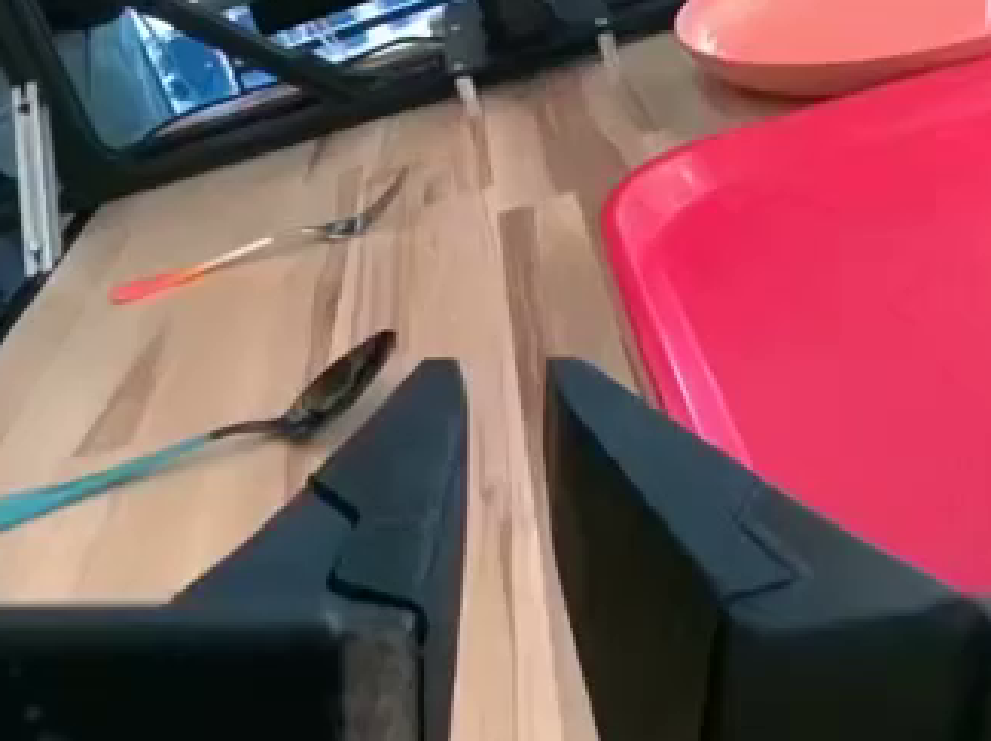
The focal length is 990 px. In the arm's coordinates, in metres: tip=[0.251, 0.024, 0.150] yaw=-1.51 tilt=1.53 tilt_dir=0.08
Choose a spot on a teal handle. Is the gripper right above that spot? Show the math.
Teal handle: pixel (16, 510)
Where the gripper would land: below the picture
Gap right in the picture ≈ -0.247 m
Gap up in the picture ≈ 0.256 m
Picture right, in the arm's axes = (cos(yaw), sin(yaw)) = (cos(-1.51), sin(-1.51)) = (0.061, -0.998)
Picture up, in the arm's axes = (-sin(yaw), cos(yaw)) = (0.998, 0.061)
Move = gap right · picture right + gap up · picture up = -0.247 · (0.061, -0.998) + 0.256 · (0.998, 0.061) = (0.240, 0.262) m
Target = tip + move = (0.251, 0.024) + (0.240, 0.262) = (0.491, 0.286) m
Length of the move = √(0.240² + 0.262²) = 0.355 m
Lined up (within 0.02 m)? 0.355 ≥ 0.02, so no
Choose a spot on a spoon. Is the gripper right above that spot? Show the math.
Spoon: pixel (349, 376)
Where the gripper would land: below the picture
Gap right in the picture ≈ -0.087 m
Gap up in the picture ≈ 0.266 m
Picture right, in the arm's axes = (cos(yaw), sin(yaw)) = (cos(-1.51), sin(-1.51)) = (0.061, -0.998)
Picture up, in the arm's axes = (-sin(yaw), cos(yaw)) = (0.998, 0.061)
Move = gap right · picture right + gap up · picture up = -0.087 · (0.061, -0.998) + 0.266 · (0.998, 0.061) = (0.260, 0.103) m
Target = tip + move = (0.251, 0.024) + (0.260, 0.103) = (0.511, 0.127) m
Length of the move = √(0.260² + 0.103²) = 0.280 m
Lined up (within 0.02 m)? 0.280 ≥ 0.02, so no
